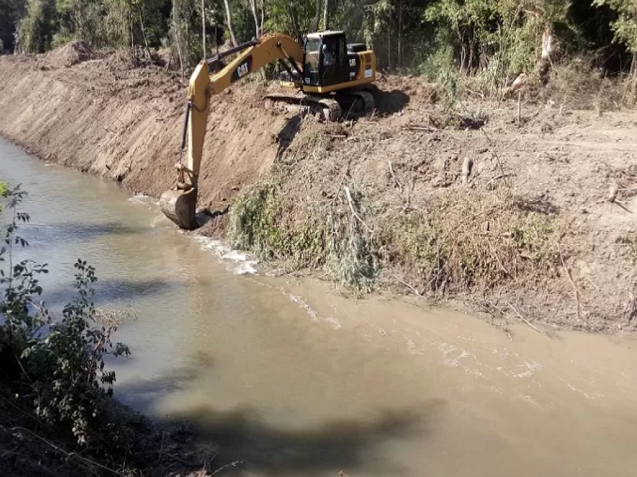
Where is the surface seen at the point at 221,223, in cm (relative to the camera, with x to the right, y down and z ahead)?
(-212, -32, 1340)

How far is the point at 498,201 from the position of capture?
34.7ft

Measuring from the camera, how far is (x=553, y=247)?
32.8ft

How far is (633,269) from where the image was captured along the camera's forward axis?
31.4 feet

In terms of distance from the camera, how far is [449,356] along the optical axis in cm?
892

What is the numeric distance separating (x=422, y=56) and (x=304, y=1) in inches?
192

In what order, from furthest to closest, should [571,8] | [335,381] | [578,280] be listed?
[571,8] > [578,280] > [335,381]

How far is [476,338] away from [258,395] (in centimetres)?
349

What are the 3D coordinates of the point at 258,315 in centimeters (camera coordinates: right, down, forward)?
(-100, 129, 1018)

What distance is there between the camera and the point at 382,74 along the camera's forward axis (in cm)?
1791

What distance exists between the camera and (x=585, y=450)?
278 inches

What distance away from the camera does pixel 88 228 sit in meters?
14.4

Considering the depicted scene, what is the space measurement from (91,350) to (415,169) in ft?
22.6

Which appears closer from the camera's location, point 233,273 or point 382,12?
point 233,273

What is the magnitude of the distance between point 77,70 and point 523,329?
24.4 m

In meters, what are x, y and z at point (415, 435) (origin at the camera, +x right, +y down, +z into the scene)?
(1.14, 2.32, 7.25)

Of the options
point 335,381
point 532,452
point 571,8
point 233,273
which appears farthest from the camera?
point 571,8

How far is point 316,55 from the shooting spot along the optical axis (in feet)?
47.4

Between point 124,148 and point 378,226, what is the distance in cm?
1088

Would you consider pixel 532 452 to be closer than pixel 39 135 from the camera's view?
Yes

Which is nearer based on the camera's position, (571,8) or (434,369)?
(434,369)

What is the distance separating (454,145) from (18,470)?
31.7ft

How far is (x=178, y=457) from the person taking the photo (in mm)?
6566
